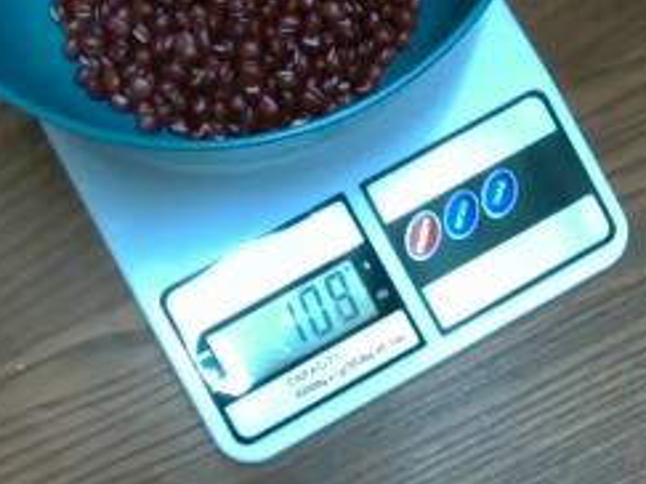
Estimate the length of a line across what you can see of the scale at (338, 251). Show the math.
Actual size ≈ 15.1 cm
Opposite edges: (138, 303), (550, 82)
Size in the image = sqrt((550 - 138)^2 + (303 - 82)^2) = 468 px
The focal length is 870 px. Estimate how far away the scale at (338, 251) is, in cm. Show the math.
Distance = focal length * actual size / size in the image = 870 * 15.1 / 468 = 28.1 cm
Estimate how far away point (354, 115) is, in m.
0.20
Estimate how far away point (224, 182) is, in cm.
27.6
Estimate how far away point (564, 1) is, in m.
0.31
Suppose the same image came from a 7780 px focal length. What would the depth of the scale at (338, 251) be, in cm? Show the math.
Distance = focal length * actual size / size in the image = 7780 * 15.1 / 468 = 251.0 cm
